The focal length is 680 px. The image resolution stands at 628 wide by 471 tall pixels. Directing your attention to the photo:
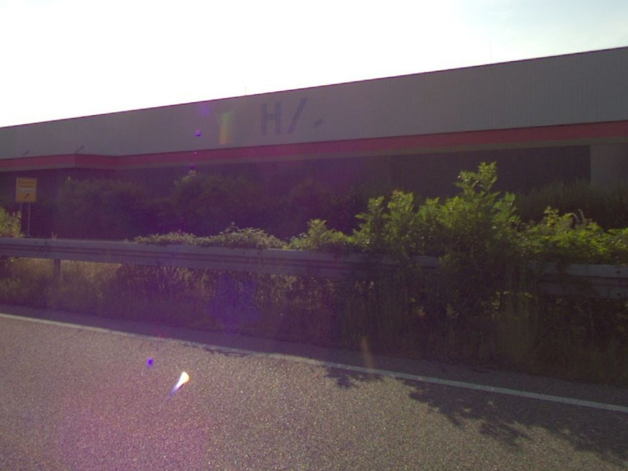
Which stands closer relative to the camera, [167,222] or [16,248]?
[16,248]

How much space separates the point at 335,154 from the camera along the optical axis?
1683 inches

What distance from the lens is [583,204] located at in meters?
27.4

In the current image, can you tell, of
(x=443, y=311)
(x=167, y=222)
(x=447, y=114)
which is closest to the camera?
(x=443, y=311)

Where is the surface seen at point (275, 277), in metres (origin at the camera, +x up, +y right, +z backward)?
(-0.50, -0.49, -8.45)

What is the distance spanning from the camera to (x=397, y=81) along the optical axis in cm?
4065

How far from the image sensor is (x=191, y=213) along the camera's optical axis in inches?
1386

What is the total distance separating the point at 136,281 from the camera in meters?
9.76

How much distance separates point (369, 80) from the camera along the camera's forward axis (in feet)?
135

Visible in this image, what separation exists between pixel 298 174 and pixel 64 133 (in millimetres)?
22554

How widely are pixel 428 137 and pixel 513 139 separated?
433cm

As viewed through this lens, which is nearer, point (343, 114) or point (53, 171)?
point (343, 114)

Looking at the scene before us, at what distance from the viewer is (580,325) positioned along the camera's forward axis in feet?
23.7

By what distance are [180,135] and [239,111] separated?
5.46 metres

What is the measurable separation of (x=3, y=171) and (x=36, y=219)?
1314 centimetres

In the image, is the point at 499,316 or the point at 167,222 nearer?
the point at 499,316

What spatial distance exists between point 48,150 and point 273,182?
22.7 meters

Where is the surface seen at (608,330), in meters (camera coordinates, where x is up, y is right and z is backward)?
(-0.81, 2.57, -6.85)

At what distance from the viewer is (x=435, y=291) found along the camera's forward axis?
7.16 m

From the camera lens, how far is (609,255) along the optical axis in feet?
23.0

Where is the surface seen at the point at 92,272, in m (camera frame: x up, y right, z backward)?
(-0.56, -3.25, -9.73)

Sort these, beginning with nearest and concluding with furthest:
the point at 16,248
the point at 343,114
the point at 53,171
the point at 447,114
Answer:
the point at 16,248 → the point at 447,114 → the point at 343,114 → the point at 53,171

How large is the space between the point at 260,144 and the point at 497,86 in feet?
48.5
